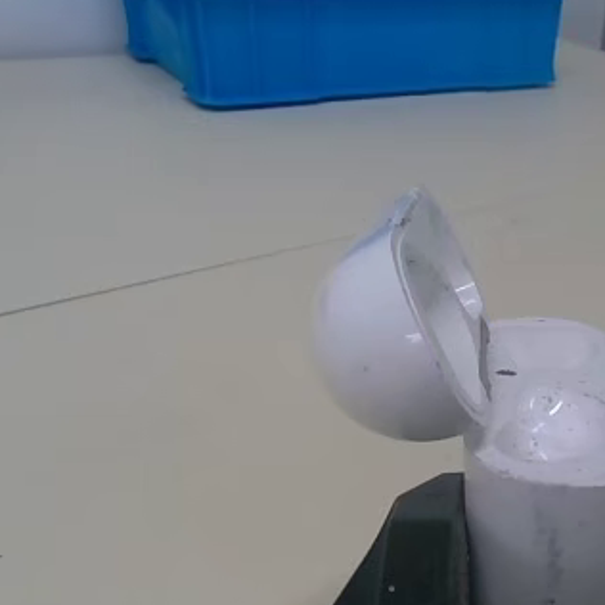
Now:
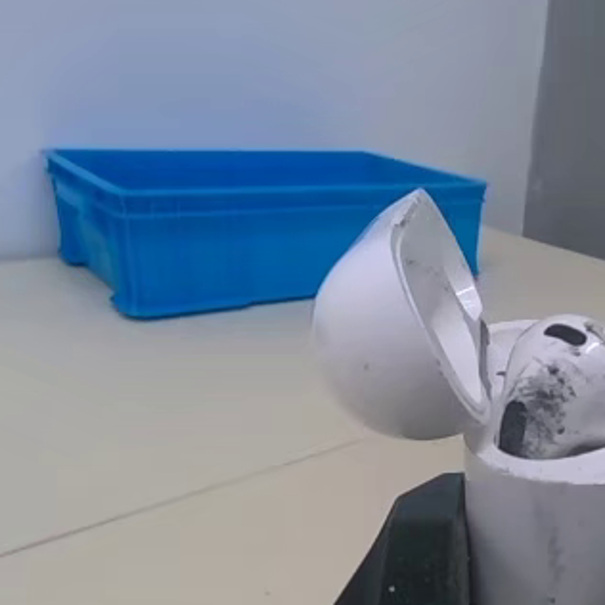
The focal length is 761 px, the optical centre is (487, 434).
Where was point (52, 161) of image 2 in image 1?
out of view
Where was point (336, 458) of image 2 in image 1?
hidden
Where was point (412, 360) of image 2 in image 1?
moved
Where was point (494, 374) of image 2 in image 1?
moved
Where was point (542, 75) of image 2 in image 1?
out of view
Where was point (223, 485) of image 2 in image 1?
[306, 252]
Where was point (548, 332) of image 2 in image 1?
moved
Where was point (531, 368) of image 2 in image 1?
moved
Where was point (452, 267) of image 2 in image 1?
on the gripper
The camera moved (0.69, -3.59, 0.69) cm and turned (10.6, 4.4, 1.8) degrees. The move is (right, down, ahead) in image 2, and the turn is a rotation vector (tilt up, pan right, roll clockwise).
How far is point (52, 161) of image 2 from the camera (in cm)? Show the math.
In image 1: out of view, so can't triangulate
Depth ≈ 55.4 cm
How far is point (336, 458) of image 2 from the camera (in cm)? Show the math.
In image 1: hidden, so can't triangulate
Depth ≈ 34.2 cm
